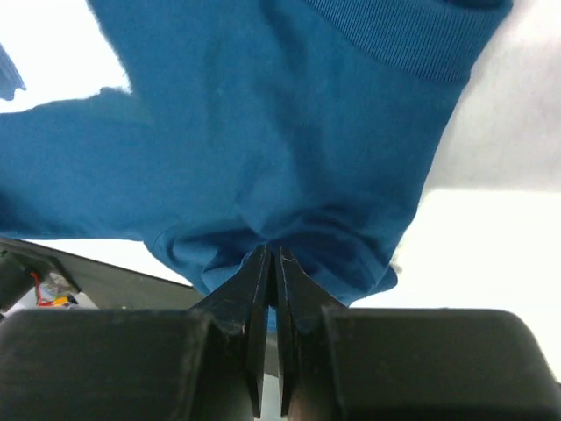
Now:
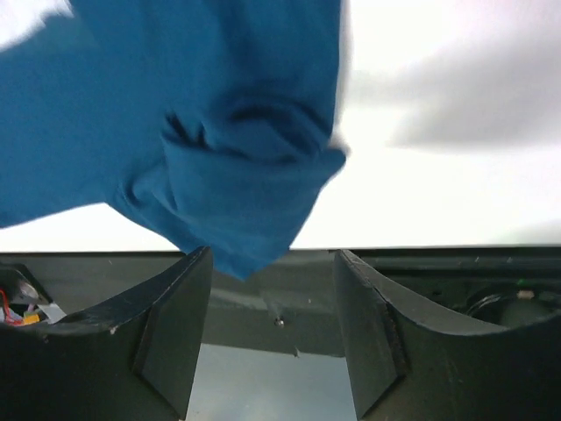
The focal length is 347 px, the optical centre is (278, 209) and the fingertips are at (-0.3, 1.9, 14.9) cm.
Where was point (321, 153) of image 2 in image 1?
[376, 285]
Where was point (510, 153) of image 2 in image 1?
out of view
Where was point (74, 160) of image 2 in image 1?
[118, 205]
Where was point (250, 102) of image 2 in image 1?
[311, 224]
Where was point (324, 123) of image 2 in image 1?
[384, 257]
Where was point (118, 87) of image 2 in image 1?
[171, 163]
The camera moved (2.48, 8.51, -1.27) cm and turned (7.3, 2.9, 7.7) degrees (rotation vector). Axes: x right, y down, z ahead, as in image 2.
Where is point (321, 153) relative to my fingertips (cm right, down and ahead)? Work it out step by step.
Same point in image 1: (376, 285)
Lens distortion: small
With the camera's turn undone = (376, 285) rotated by (-7.3, -2.9, -7.7) degrees = (373, 318)
Disparity in y = 318 - 153 = 165 px
Pixels from centre = 318 - 209 = 109 px
Depth = (focal length × move down - pixels from centre × move ahead) / disparity = (347 × 8.51 - 109 × (-1.27)) / 165 = (2952.97 - (-138.43)) / 165 = 3091.4 / 165 = 18.7 cm
Right of the camera = (x - centre x) × depth / focal length = (321 - 278) × 18.7 / 347 = 2.3 cm
Down from the camera = (y - centre y) × depth / focal length = (153 - 209) × 18.7 / 347 = -3.0 cm
From the fingertips = (right, down, depth) - fingertips = (2.3, -3.0, 18.7) - (-0.3, 1.9, 14.9) = (2.6, -4.9, 3.8) cm
Would closing now pinch that exact spot? no
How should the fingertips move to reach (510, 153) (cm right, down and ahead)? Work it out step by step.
Same point in image 1: out of view, so can't triangulate
Depth by eye ≈ 17.1 cm
Right of the camera ≈ 11.6 cm
Down from the camera ≈ -2.8 cm
From the fingertips = (right, down, depth) - fingertips = (11.6, -2.8, 17.1) - (-0.3, 1.9, 14.9) = (11.9, -4.7, 2.2) cm
Would closing now pinch that exact spot? no
